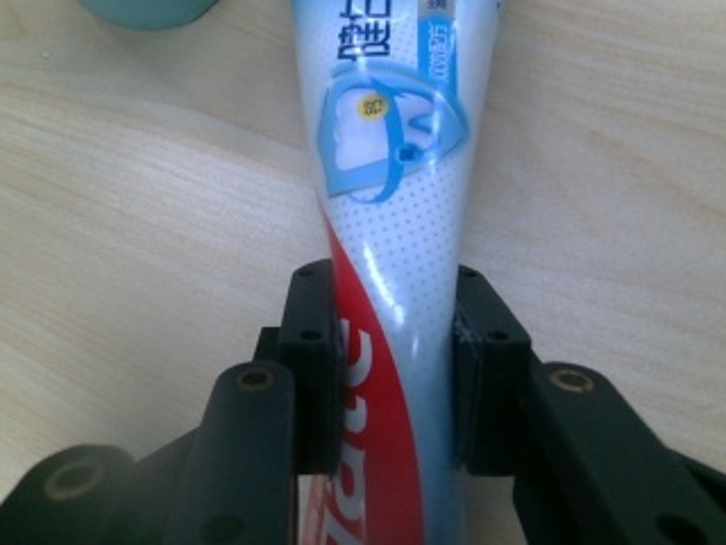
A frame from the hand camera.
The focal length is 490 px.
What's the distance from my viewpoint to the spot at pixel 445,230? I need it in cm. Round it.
Approx. 9 cm.
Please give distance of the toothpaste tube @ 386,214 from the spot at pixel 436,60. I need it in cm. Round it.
Approx. 3 cm.
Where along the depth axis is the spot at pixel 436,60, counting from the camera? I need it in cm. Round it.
Approx. 8 cm.
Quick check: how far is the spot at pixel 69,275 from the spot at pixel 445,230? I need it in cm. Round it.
Approx. 11 cm.
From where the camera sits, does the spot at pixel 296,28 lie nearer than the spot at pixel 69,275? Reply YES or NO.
YES.
